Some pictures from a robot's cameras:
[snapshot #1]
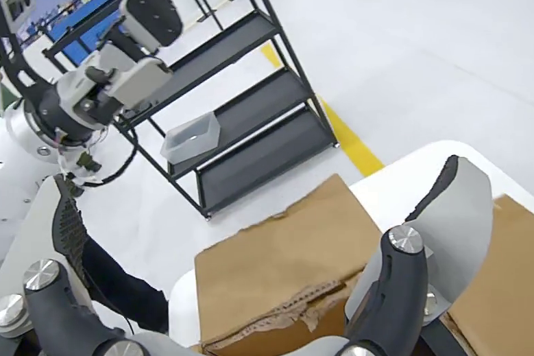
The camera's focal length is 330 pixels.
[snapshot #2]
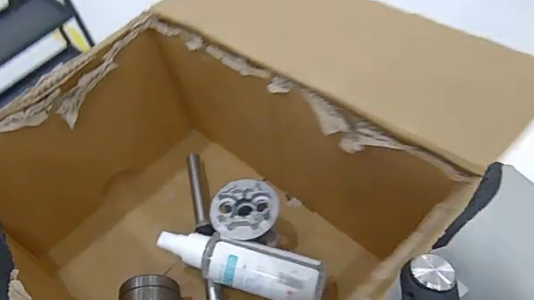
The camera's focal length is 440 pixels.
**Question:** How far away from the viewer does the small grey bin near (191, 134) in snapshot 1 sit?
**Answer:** 1.65 meters, roughly.

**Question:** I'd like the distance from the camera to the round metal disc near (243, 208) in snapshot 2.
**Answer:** Estimated at 0.37 meters.

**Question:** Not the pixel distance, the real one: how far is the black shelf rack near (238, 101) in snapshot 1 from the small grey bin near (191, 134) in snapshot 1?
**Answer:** They're about 0.29 meters apart.

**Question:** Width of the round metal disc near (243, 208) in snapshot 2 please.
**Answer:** Around 0.06 meters, I'd say.

